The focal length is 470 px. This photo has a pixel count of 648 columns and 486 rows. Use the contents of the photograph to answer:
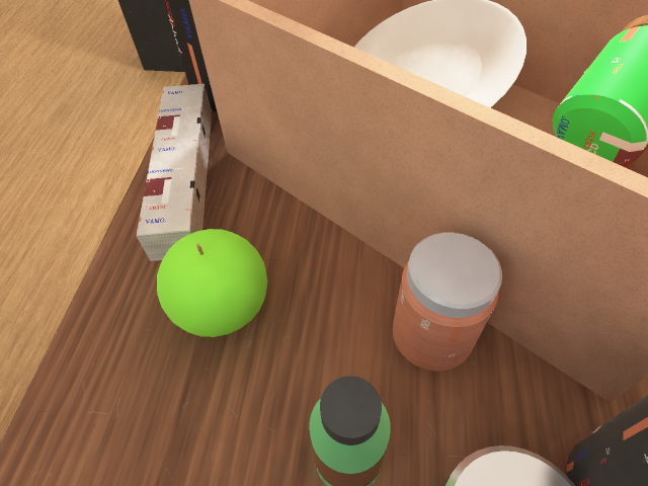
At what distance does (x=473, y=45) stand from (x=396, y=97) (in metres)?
0.190

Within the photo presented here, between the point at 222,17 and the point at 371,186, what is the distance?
16.8 centimetres

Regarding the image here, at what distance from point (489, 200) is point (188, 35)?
35.0 cm

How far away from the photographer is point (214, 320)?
0.325 metres

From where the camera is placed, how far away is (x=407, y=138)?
0.302 meters

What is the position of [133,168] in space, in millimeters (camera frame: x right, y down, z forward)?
(-713, -278, 1774)

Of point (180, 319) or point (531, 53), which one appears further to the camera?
point (531, 53)

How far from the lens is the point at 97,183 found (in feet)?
5.682

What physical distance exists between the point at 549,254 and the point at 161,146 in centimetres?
34.7

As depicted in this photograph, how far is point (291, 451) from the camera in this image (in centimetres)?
31.9

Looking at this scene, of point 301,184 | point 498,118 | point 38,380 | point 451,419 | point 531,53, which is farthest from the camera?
point 531,53

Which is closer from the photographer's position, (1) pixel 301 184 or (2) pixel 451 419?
(2) pixel 451 419

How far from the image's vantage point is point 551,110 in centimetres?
51.8

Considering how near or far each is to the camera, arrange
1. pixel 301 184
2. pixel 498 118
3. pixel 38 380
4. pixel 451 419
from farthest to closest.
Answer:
pixel 301 184 → pixel 38 380 → pixel 451 419 → pixel 498 118

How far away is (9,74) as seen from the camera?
2.168 m

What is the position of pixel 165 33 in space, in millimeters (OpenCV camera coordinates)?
(-666, -878, 1995)

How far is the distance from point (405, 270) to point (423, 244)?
0.023 meters

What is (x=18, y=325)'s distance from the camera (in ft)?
4.566

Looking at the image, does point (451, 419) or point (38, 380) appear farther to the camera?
point (38, 380)

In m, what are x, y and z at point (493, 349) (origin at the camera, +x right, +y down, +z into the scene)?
(0.128, 0.080, 0.358)

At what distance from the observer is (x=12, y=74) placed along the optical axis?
2.167 m

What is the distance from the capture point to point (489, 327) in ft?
1.209

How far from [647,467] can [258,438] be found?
0.730 feet
